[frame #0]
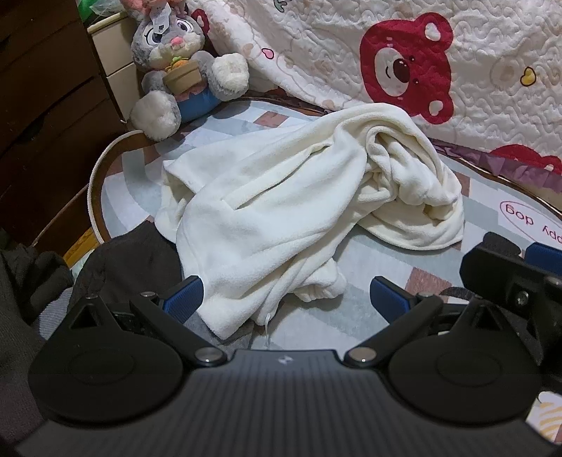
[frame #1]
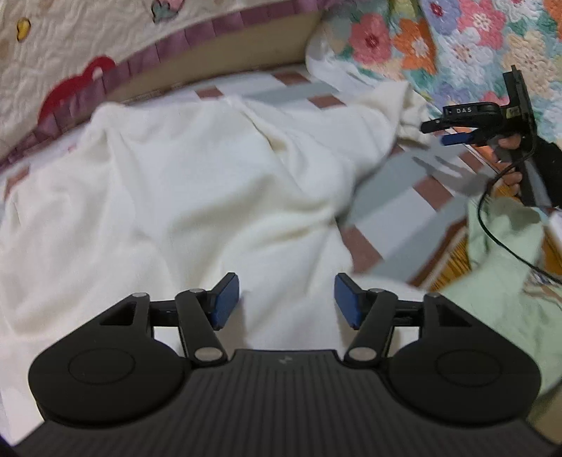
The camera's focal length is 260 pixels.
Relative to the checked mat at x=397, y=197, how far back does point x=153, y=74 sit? About 3.0 in
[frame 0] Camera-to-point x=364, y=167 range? About 12.2 in
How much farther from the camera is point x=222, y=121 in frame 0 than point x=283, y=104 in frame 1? 7.6 in
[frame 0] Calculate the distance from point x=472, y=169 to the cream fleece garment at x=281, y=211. About 18.0 in
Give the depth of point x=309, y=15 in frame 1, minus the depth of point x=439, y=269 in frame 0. 6.1 in
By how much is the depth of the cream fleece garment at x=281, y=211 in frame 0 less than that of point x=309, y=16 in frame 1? 8.0 in
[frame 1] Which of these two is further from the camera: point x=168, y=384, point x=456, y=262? Point x=456, y=262
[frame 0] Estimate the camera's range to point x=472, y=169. About 17.9 in
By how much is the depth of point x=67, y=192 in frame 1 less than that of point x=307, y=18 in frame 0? 8.7 in
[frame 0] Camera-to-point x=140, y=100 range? About 19.0 in
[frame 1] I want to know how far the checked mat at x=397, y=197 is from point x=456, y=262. About 5.0 in
